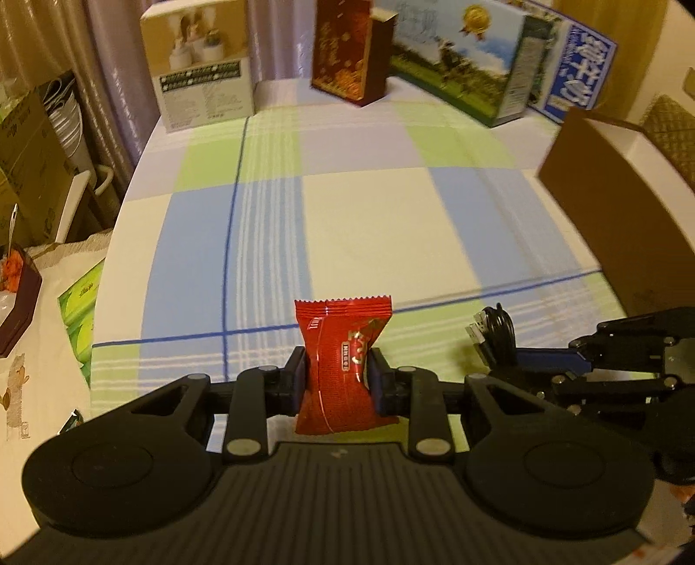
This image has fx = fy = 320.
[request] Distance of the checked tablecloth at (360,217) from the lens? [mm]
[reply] It's 303mm away.
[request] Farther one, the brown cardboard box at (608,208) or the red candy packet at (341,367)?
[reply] The brown cardboard box is the farther one.
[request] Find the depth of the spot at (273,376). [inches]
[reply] The camera is 4.1in from the spot at (273,376).
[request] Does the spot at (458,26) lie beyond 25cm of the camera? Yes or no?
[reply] Yes
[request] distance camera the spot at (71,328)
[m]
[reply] Close to 0.394m.
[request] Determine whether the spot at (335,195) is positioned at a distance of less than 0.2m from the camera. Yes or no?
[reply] No
